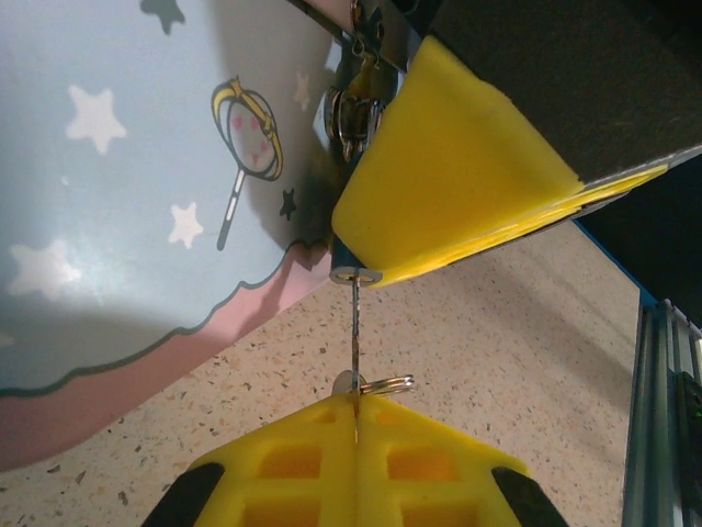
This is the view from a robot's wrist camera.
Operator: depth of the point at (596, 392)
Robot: The camera is 34.2 centimetres from the point at (596, 392).
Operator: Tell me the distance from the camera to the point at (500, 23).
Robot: The depth is 7.6 centimetres.
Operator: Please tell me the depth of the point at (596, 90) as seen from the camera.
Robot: Roughly 7.5 centimetres from the viewpoint.
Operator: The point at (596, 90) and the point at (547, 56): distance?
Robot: About 1.0 centimetres, straight-line.
